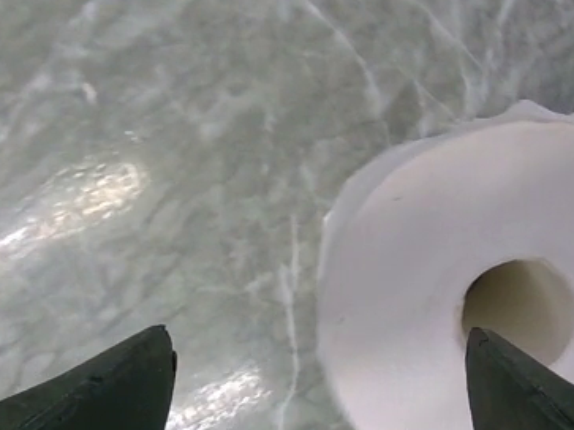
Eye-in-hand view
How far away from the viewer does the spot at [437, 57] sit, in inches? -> 10.3 inches.
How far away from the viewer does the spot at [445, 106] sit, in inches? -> 10.4 inches.
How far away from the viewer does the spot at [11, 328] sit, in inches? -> 11.2 inches.
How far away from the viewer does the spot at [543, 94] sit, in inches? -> 10.3 inches.
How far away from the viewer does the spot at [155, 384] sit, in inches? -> 5.3 inches.
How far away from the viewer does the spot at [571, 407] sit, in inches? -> 3.5 inches.
